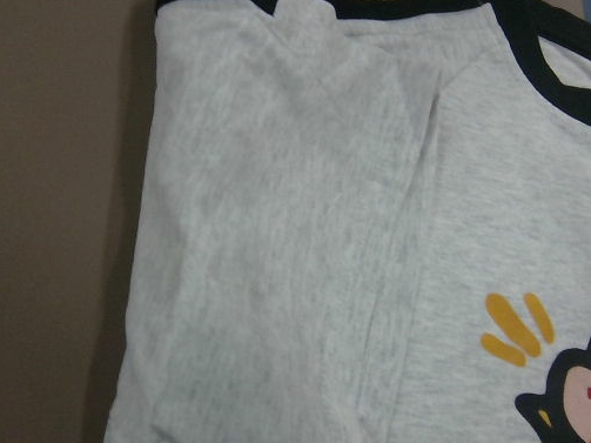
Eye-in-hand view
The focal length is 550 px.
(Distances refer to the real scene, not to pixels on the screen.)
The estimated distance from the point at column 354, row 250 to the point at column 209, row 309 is 6.4 cm.
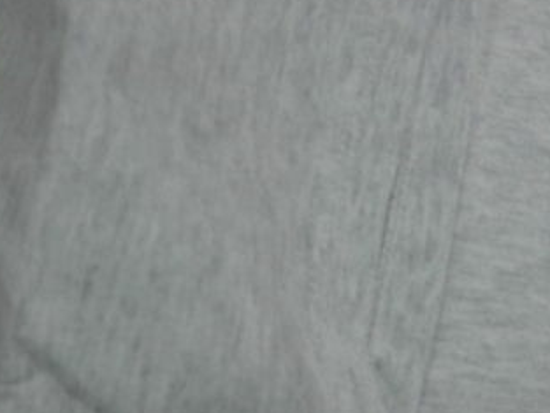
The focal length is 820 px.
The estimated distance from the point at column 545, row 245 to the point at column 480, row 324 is 2.9 cm.
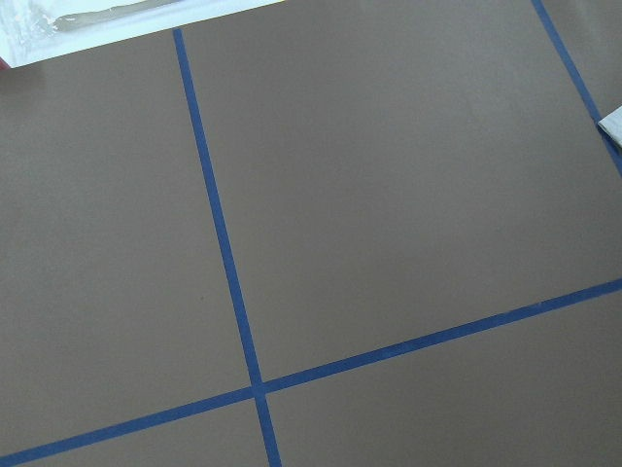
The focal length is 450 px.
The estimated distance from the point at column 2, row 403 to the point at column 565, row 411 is 49.9 cm.
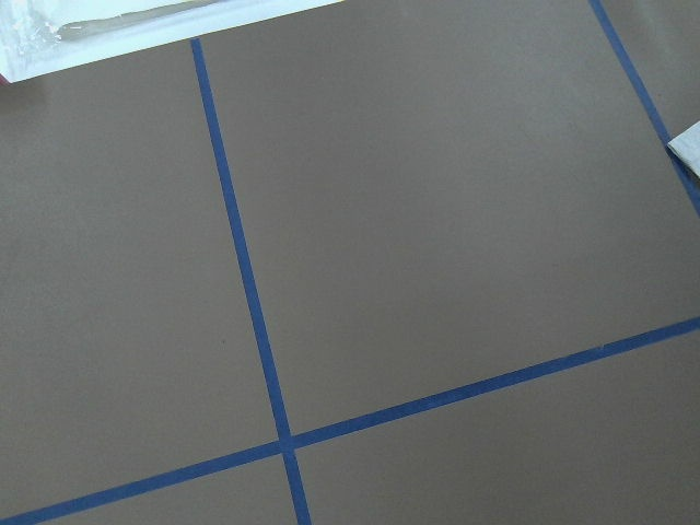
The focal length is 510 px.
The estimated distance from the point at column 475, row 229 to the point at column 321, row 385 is 19.1 cm.
